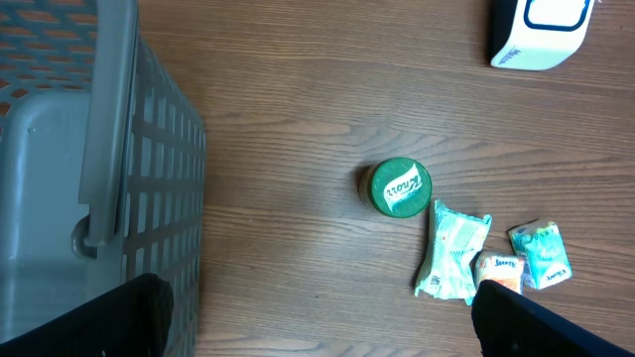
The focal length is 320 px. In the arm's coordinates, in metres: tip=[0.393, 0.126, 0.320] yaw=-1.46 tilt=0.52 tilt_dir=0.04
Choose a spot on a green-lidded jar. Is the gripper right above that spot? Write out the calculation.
Green-lidded jar: at (395, 184)
Where the gripper would land: (306, 220)
Gap right in the picture ≈ 0.090 m
Gap up in the picture ≈ 0.044 m
Picture right, in the arm's axes = (cos(yaw), sin(yaw)) = (cos(-1.46), sin(-1.46)) = (0.111, -0.994)
Picture up, in the arm's axes = (-sin(yaw), cos(yaw)) = (0.994, 0.111)
Move = gap right × picture right + gap up × picture up = 0.090 × (0.111, -0.994) + 0.044 × (0.994, 0.111) = (0.054, -0.085) m
Goal = tip + move = (0.393, 0.126) + (0.054, -0.085) = (0.447, 0.041) m
Length of the move = √(0.054² + (-0.085)²) = 0.101 m
Lined up (within 0.02 m)? 0.101 ≥ 0.02, so no
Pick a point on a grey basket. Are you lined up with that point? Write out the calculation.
Grey basket: at (102, 133)
Where the gripper would land: (306, 220)
Gap right in the picture ≈ -0.098 m
Gap up in the picture ≈ 0.056 m
Picture right, in the arm's axes = (cos(yaw), sin(yaw)) = (cos(-1.46), sin(-1.46)) = (0.111, -0.994)
Picture up, in the arm's axes = (-sin(yaw), cos(yaw)) = (0.994, 0.111)
Move = gap right × picture right + gap up × picture up = -0.098 × (0.111, -0.994) + 0.056 × (0.994, 0.111) = (0.045, 0.104) m
Goal = tip + move = (0.393, 0.126) + (0.045, 0.104) = (0.438, 0.230) m
Length of the move = √(0.045² + 0.104²) = 0.113 m
Lined up (within 0.02 m)? 0.113 ≥ 0.02, so no
